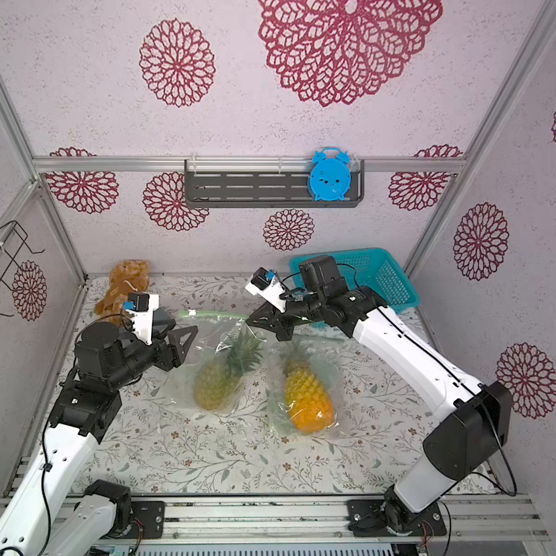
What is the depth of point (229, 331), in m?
0.744
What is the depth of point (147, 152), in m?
0.937
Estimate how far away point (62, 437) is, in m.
0.483
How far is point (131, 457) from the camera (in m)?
0.843
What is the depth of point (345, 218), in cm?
111.3
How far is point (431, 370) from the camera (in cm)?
48.0
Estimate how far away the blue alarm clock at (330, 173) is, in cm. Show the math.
Edges: (309, 173), (350, 173)
Actual size: about 10.8 cm
Size in pixels = 350 - 309 = 41 px
Focal length: about 340 px
Distance = focal length * actual size / size in pixels = 340 * 10.8 / 41 = 89.6 cm
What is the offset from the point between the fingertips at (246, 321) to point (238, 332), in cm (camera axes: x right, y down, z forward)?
-1.8, 2.4, -1.0
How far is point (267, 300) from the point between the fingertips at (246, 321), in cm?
10.5
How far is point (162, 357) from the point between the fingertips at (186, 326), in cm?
10.7
